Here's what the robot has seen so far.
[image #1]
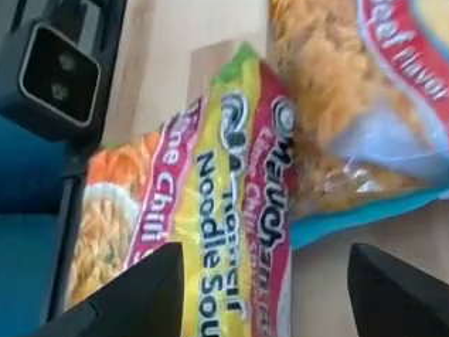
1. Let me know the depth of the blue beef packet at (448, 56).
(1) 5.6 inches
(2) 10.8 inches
1
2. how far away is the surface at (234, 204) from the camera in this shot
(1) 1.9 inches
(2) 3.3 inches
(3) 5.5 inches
3
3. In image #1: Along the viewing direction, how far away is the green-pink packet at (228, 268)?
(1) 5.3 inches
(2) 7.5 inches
1
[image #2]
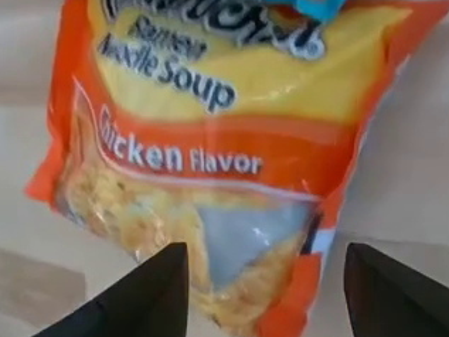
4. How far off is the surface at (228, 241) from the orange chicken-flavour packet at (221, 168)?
0.9 inches
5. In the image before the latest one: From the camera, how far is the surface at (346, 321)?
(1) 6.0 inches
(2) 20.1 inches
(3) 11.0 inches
1
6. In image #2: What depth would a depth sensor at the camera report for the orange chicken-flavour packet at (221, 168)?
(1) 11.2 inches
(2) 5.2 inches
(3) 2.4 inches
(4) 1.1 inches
2
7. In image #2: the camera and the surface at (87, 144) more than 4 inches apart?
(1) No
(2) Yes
2
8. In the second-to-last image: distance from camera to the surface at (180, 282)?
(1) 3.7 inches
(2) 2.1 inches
1
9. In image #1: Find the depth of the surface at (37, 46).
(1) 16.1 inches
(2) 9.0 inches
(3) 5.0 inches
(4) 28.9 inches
2
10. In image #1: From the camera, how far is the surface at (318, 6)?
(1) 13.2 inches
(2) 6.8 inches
2
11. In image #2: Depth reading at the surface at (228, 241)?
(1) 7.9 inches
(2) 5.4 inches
2
